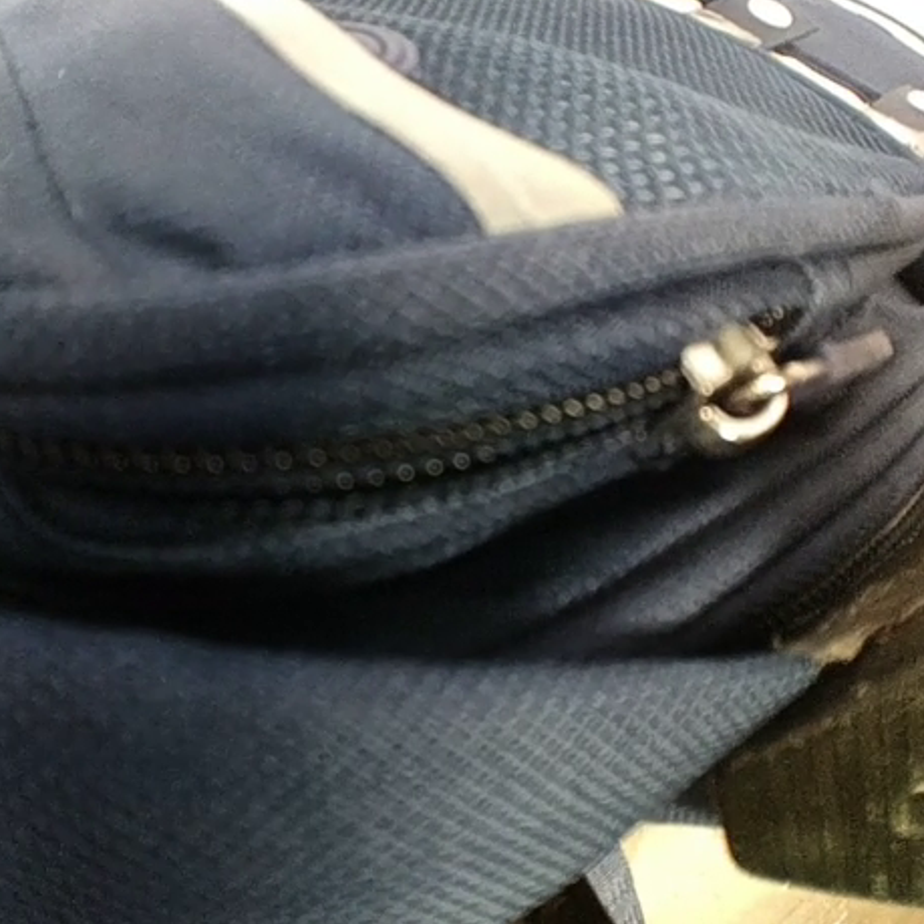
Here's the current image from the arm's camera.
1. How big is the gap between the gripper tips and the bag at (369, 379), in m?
The gap between the jaw tips and the bag at (369, 379) is about 0.082 metres.
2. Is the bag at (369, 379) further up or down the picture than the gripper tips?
The bag at (369, 379) is further up in the picture.
